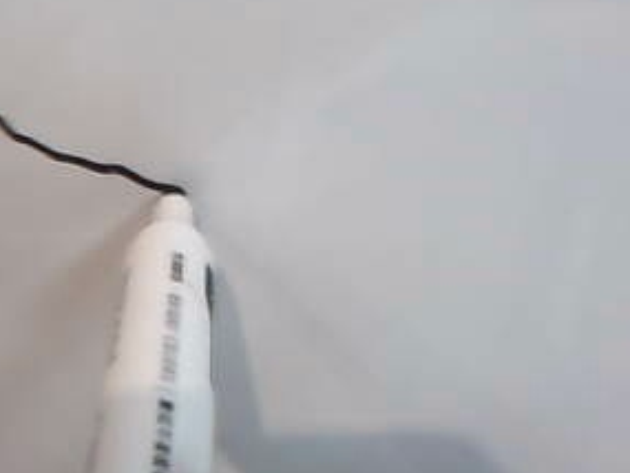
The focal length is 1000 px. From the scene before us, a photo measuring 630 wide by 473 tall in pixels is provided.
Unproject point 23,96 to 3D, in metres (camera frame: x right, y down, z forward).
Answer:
(-0.055, -0.026, 0.183)

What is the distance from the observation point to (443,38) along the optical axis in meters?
0.146

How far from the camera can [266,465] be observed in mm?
216

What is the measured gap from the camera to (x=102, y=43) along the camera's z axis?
0.169 metres

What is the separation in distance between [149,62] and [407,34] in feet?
0.153

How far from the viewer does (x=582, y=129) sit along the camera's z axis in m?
0.146

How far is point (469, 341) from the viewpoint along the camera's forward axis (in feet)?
0.578

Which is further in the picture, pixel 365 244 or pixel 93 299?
pixel 93 299

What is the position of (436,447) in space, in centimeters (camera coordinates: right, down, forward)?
(2.2, 3.9, 19.4)

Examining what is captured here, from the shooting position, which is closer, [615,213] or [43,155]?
[615,213]

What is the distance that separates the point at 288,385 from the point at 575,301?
0.061 m

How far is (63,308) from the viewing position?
0.700 feet

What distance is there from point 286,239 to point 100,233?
1.61 inches

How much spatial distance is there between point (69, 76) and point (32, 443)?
10.9 centimetres

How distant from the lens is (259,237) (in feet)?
0.593

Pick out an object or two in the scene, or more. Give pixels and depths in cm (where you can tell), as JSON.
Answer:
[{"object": "pen", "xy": [149, 434]}, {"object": "whiteboard", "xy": [564, 56], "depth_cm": 14.1}]

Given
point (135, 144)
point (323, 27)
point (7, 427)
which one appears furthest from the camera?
point (7, 427)

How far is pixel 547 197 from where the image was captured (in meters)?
0.155
